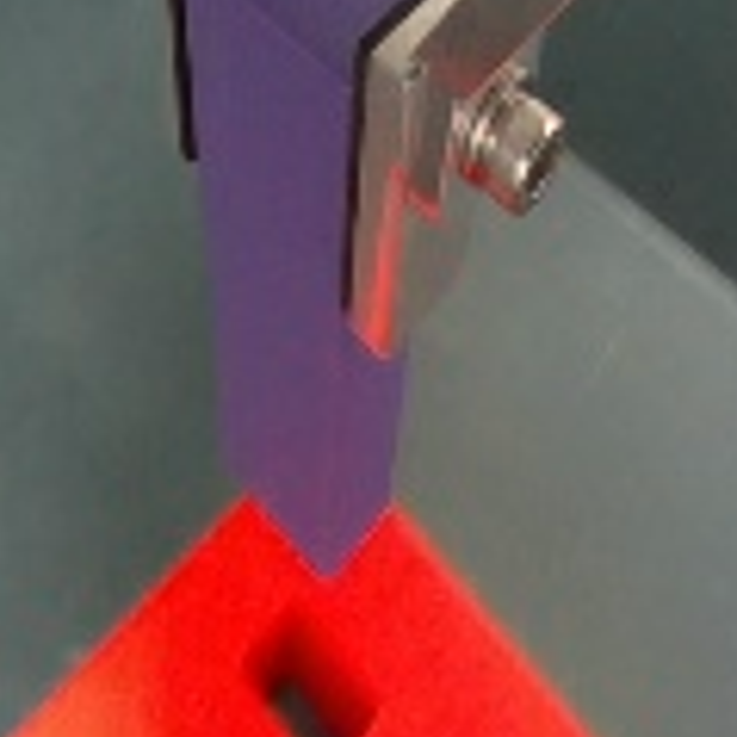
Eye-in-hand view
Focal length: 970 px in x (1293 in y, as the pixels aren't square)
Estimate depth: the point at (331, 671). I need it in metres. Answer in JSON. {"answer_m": 0.290}
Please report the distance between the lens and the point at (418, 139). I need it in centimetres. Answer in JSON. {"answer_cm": 11.7}
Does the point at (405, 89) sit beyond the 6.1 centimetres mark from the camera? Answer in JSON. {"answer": true}
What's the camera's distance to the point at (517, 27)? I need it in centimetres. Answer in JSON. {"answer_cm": 11.2}
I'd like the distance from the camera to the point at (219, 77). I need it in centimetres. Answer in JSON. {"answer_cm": 13.8}
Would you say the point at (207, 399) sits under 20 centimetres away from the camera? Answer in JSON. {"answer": false}
